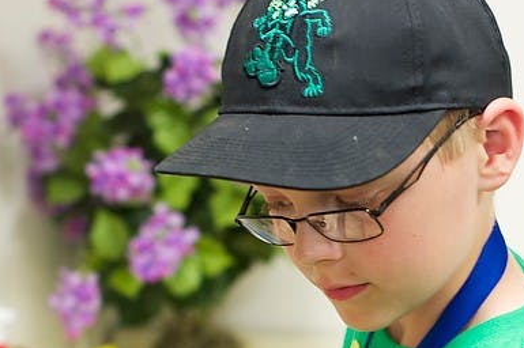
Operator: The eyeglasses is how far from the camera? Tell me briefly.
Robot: Depth: 163 centimeters.
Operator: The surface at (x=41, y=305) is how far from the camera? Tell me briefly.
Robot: Depth: 280 centimeters.
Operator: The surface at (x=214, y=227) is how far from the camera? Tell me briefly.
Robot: Depth: 268 centimeters.
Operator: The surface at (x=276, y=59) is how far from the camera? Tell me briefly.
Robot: Depth: 161 centimeters.
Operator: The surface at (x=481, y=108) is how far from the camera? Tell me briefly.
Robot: Depth: 163 centimeters.
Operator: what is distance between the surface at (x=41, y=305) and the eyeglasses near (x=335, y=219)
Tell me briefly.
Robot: I get 123 centimeters.
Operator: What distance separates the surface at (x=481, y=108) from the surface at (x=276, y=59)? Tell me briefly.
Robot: 15 centimeters or so.
